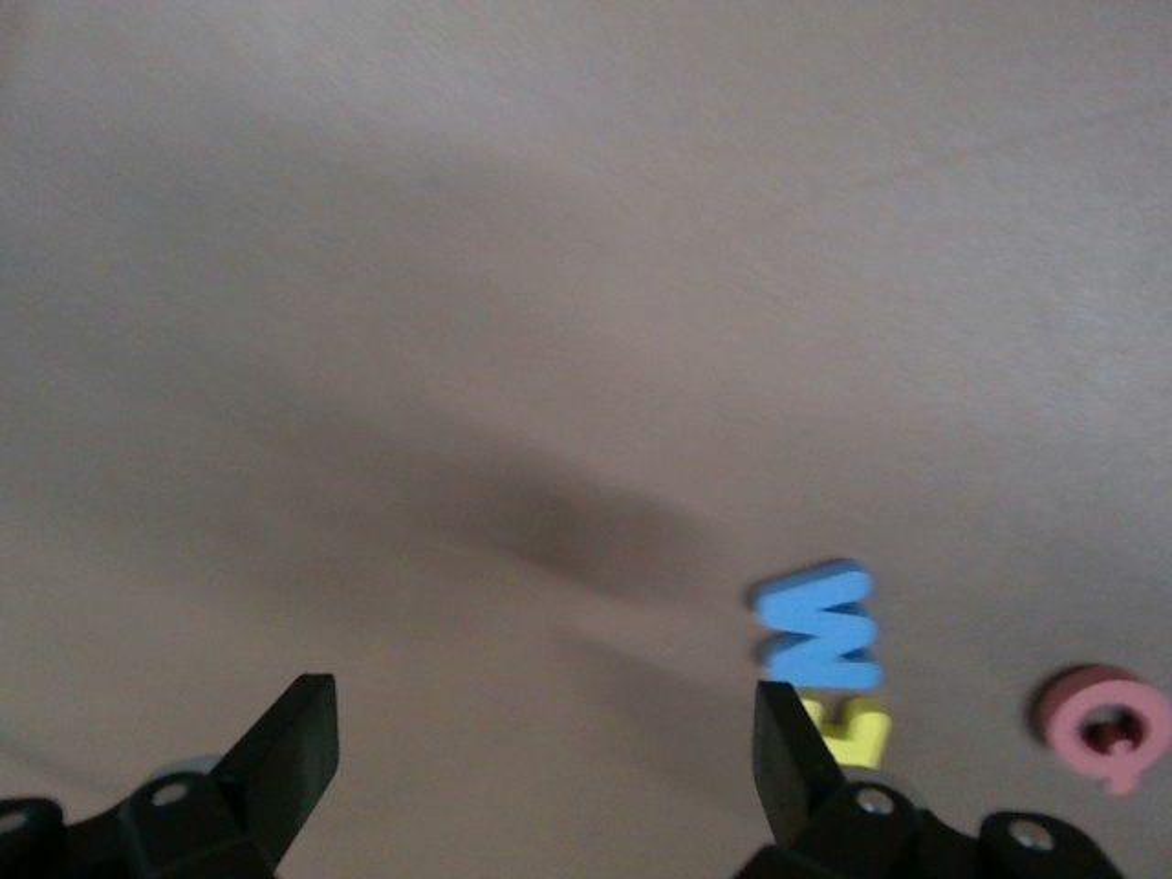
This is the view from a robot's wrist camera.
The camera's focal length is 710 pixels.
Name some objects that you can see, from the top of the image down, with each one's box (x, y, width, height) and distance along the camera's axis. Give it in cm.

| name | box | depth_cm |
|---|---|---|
| blue letter M | [754, 560, 129, 129] | 20.9 |
| yellow letter | [802, 696, 90, 73] | 21.6 |

